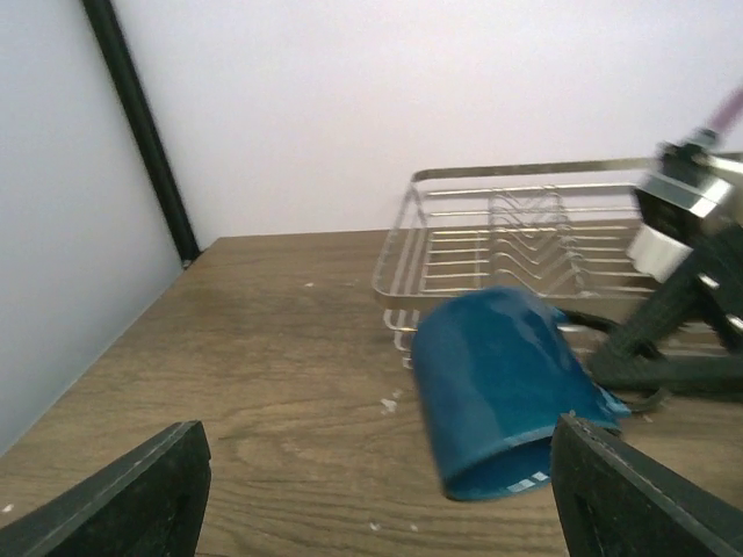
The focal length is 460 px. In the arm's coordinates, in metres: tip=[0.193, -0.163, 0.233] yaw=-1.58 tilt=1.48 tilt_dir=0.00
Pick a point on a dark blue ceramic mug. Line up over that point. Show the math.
Dark blue ceramic mug: at (496, 370)
Where the gripper would land: below the picture
Offset right in the picture ≈ 0.046 m
Offset up in the picture ≈ 0.092 m
Picture right, in the arm's axes = (cos(yaw), sin(yaw)) = (cos(-1.58), sin(-1.58)) = (-0.009, -1.000)
Picture up, in the arm's axes = (-sin(yaw), cos(yaw)) = (1.000, -0.009)
Move = offset right · picture right + offset up · picture up = 0.046 · (-0.009, -1.000) + 0.092 · (1.000, -0.009) = (0.092, -0.047) m
Target = tip + move = (0.193, -0.163) + (0.092, -0.047) = (0.285, -0.210) m
Distance to move = √(0.092² + (-0.047)²) = 0.103 m
Lined up to begin with (within 0.02 m)? 0.103 ≥ 0.02, so no
